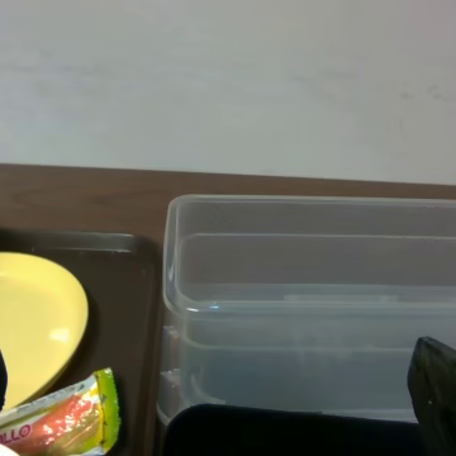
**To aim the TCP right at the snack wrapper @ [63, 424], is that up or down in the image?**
Down

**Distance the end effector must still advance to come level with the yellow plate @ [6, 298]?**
Approx. 8.9 inches

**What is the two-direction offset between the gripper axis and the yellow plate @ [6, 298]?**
Left by 6.6 inches, down by 5.2 inches

